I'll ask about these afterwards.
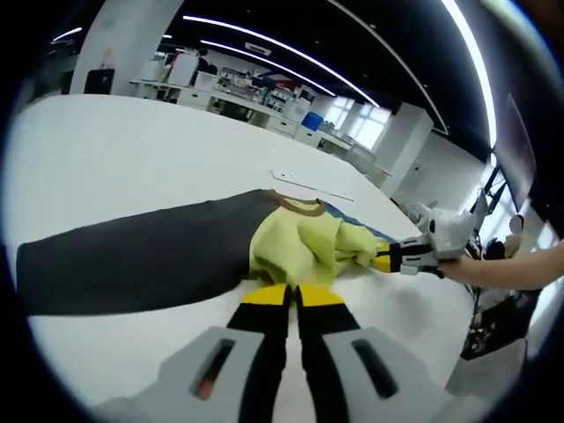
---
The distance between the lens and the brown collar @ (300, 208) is 14 in.
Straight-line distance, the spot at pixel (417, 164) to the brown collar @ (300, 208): 221 in.
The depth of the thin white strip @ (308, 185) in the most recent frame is 20 in.
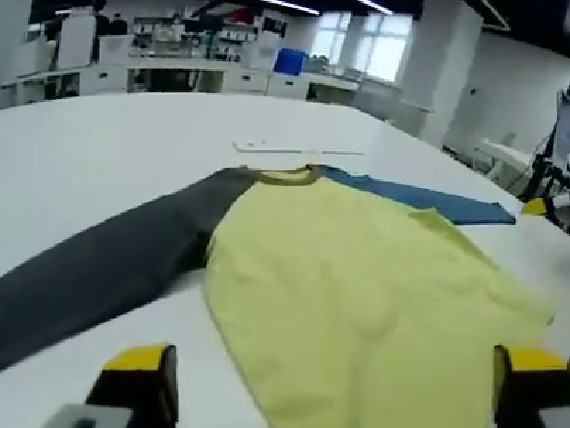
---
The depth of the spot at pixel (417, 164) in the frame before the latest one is 174 in.
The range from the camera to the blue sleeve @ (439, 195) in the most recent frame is 21 in.
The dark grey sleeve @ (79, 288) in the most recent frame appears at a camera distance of 8 in.
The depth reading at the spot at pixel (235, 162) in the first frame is 17 in.
